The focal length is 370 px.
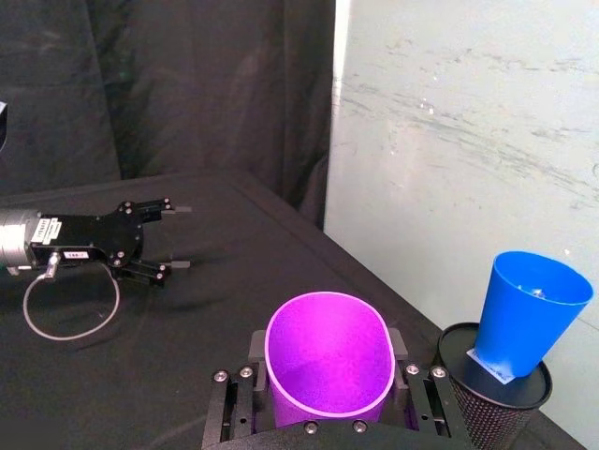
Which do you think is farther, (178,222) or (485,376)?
(178,222)

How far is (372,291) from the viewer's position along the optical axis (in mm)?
512

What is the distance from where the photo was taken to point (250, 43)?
2.566 feet

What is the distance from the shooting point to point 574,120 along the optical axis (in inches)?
20.18

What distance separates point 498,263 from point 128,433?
1.112 feet

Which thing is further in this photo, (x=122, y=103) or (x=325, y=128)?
(x=325, y=128)

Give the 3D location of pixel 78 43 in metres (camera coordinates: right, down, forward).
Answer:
(-0.391, -0.322, 0.647)

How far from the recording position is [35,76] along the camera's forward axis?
0.635 meters

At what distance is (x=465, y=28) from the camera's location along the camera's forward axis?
0.627m

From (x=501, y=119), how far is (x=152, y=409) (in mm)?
642

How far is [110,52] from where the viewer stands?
68.1cm

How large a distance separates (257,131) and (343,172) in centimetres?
27.6

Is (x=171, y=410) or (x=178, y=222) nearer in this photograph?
(x=171, y=410)

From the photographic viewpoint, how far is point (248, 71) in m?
0.809

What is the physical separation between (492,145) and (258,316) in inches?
19.15

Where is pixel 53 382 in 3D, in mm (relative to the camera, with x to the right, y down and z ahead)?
(-239, 153, 356)

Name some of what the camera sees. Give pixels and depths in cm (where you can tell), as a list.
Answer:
- blue cup (529, 314): 24.7 cm
- purple cup (328, 360)

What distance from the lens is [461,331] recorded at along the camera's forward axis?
0.321m
